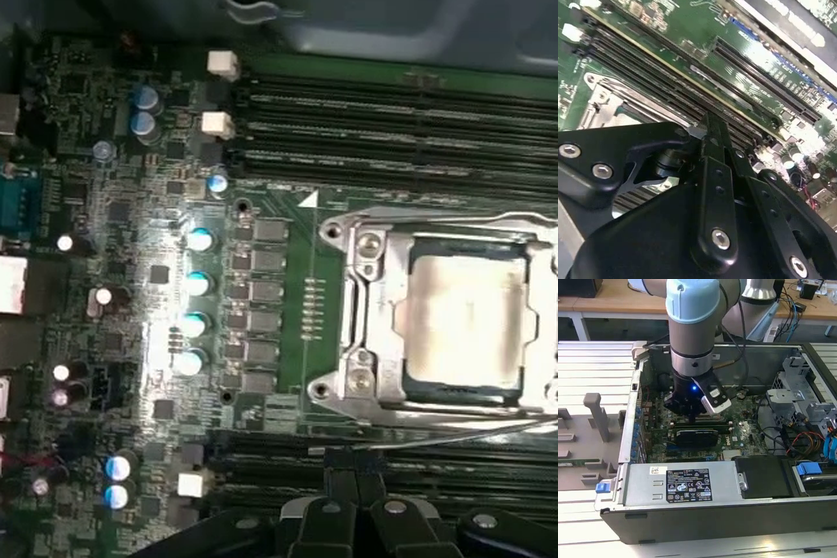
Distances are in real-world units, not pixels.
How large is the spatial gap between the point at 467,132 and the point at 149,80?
0.116 metres

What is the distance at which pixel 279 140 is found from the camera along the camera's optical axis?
0.182 metres

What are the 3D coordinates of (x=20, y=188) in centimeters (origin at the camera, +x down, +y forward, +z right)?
(-3.1, 18.0, -8.7)

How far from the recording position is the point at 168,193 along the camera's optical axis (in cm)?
18.6

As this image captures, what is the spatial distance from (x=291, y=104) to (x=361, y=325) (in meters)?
0.082

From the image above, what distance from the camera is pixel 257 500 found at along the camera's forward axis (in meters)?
0.174

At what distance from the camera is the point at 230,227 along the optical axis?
184 millimetres

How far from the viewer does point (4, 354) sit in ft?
0.532

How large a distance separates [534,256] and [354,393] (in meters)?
0.079

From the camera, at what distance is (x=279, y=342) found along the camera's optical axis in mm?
181

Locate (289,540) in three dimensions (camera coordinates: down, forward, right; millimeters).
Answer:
(55, 108, 2)

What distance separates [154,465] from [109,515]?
0.023 meters

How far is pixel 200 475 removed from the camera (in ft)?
0.534

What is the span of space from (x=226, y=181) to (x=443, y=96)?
0.275 ft

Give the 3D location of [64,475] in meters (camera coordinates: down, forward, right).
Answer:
(0.067, 0.182, -0.073)

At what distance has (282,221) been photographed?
0.178 metres

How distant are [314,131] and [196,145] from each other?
0.042 m

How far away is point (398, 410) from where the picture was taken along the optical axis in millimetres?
177
